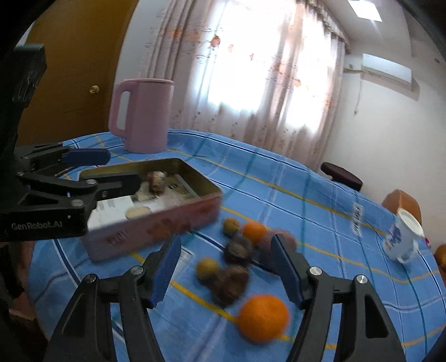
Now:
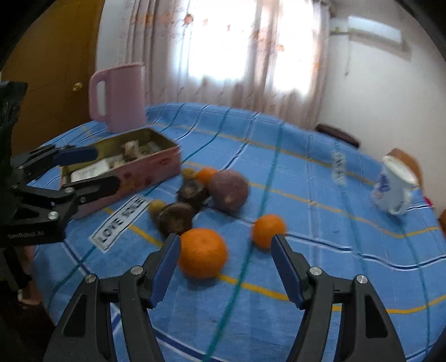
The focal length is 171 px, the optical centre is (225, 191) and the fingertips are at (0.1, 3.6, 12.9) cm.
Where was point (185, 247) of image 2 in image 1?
[251, 313]
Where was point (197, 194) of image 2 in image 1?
[249, 253]
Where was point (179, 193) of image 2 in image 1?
[228, 249]
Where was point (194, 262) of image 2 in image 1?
[258, 327]
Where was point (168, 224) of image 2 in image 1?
[226, 288]
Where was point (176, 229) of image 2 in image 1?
[235, 294]
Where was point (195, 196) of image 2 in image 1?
[247, 255]
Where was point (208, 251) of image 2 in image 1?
[277, 318]
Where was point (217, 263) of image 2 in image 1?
[280, 327]
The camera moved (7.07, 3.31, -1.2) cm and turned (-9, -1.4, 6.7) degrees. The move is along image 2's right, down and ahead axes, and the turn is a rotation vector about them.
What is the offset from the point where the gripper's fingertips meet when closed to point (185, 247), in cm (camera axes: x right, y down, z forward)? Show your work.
In image 1: (251, 313)
Lens distortion: too large to triangulate
Depth ≈ 13.2 cm
Right of the camera ≈ -3.3 cm
Down from the camera ≈ 4.6 cm
Offset = (right, down, depth) − fingertips = (-3.3, 4.6, 13.2) − (0.1, 3.6, 12.9) = (-3.4, 1.0, 0.3) cm
Would the fingertips close on that exact spot? maybe
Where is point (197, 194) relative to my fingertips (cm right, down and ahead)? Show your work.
In image 1: (249, 253)
Lens distortion: small
Without the rotation = (249, 253) rotated by (9, 1.4, -6.7) degrees = (257, 221)
Disparity in x = 257 − 197 = 60 px
Pixels from centre = 257 − 225 = 32 px
Depth = (focal length × move right − pixels from centre × move ahead) ÷ disparity = (171 × 7.07 − 32 × (-1.2)) ÷ 60 = (1208.97 − (-38.4)) ÷ 60 = 1247.37 ÷ 60 = 20.8 cm
Right of the camera = (x − centre x) × depth ÷ focal length = (197 − 225) × 20.8 ÷ 171 = -3.4 cm
Down from the camera = (y − centre y) × depth ÷ focal length = (194 − 191) × 20.8 ÷ 171 = 0.4 cm
Offset = (right, down, depth) − fingertips = (-3.4, 0.4, 20.8) − (0.1, 3.6, 12.9) = (-3.5, -3.2, 7.9) cm
Would the fingertips close on that exact spot? no
